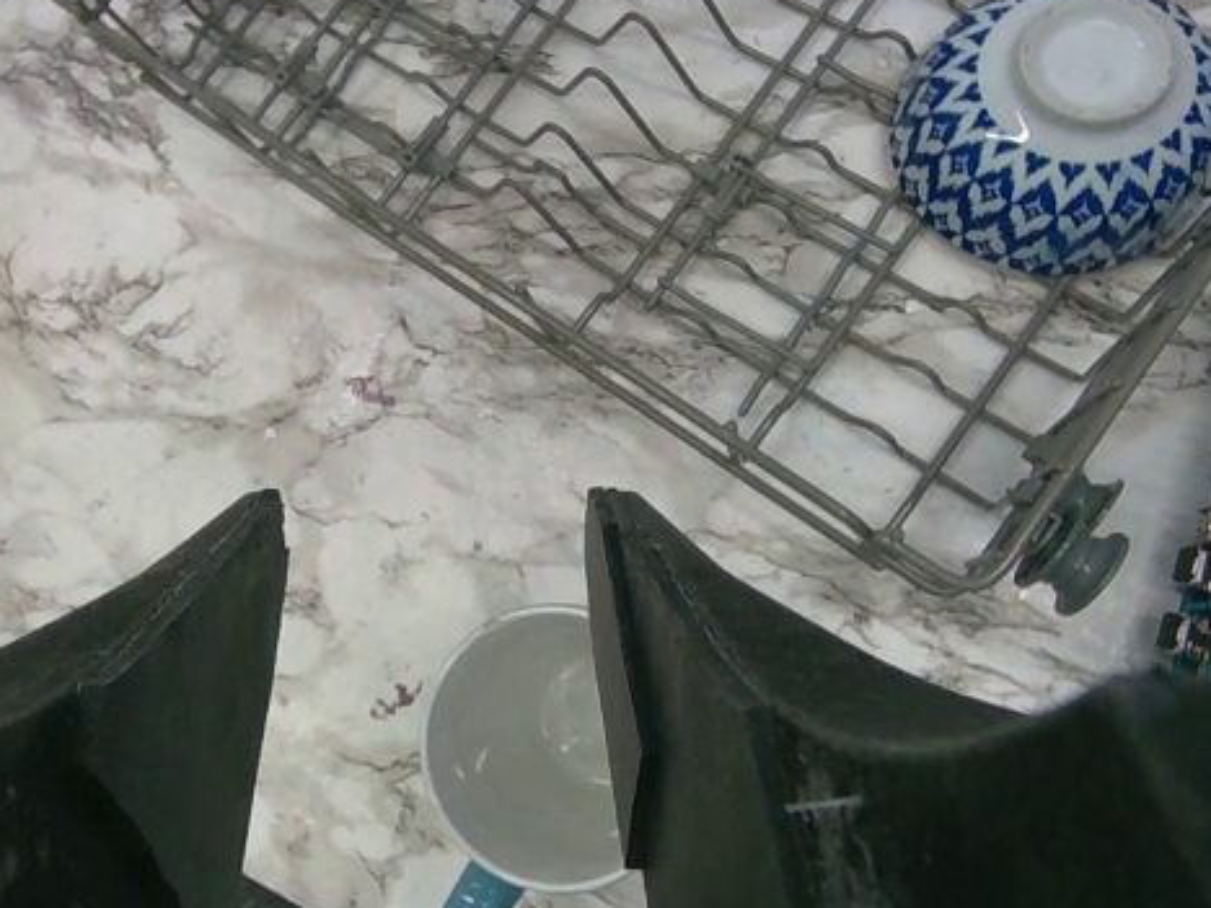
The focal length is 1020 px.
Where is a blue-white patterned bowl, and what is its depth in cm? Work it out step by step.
Location: (1059, 122)
Opposite edges: (943, 36), (1181, 206)
Apparent span = √((1181 − 943)² + (206 − 36)²) = 292 px
Actual span ≈ 10.3 cm
Distance from the camera = focal length × actual span / apparent span = 1020 × 10.3 / 292 = 36.0 cm
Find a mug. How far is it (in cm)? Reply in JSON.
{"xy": [542, 842], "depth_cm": 30.7}
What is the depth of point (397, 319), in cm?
46.2
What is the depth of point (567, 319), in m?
0.440
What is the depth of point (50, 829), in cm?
7.0
